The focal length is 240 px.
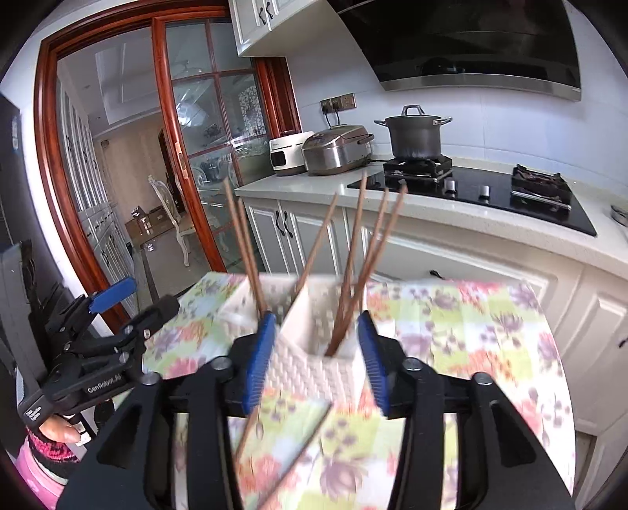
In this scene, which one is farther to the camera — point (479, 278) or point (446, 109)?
point (446, 109)

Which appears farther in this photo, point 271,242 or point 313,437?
point 271,242

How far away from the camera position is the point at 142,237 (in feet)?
13.904

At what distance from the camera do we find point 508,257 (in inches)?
17.52

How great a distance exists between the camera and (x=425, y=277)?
676 mm

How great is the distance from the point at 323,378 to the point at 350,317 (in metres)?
0.074

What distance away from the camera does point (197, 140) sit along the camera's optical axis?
3.907 ft

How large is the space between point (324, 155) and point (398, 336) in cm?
88.2

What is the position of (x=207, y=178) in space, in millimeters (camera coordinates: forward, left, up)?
(1313, 660, 491)

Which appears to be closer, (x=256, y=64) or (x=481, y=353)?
(x=481, y=353)

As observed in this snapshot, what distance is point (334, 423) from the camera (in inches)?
9.76

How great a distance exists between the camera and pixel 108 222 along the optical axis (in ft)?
6.669

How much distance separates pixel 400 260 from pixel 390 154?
714 millimetres

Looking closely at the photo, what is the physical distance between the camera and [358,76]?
1006 mm

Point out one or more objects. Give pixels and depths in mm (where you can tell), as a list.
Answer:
- utensils (353, 251)
- red-framed glass door (188, 157)
- holder (314, 369): 233 mm
- pink sleeve (41, 475)

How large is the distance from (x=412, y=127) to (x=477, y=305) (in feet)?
1.981

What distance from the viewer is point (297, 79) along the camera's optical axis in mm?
1287

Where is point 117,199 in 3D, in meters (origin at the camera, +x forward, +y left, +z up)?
(3.962, 4.459, 1.338)
